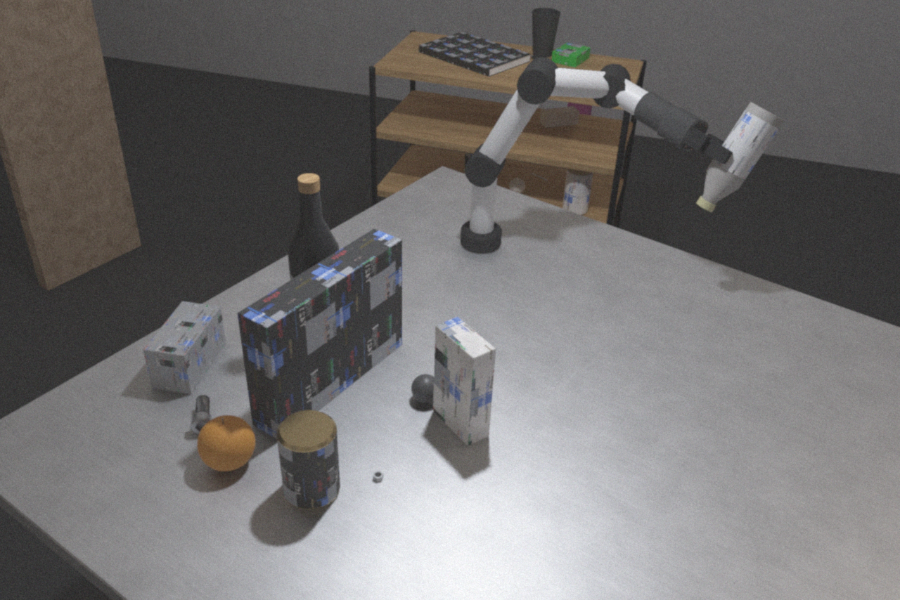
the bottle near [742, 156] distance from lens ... 1.4 metres
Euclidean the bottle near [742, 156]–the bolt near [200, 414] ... 0.9 metres
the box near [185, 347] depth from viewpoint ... 1.2 metres
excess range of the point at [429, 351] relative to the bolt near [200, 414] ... 0.2 metres
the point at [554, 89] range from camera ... 1.4 metres
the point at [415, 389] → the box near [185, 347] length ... 0.3 metres
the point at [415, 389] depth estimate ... 1.2 metres
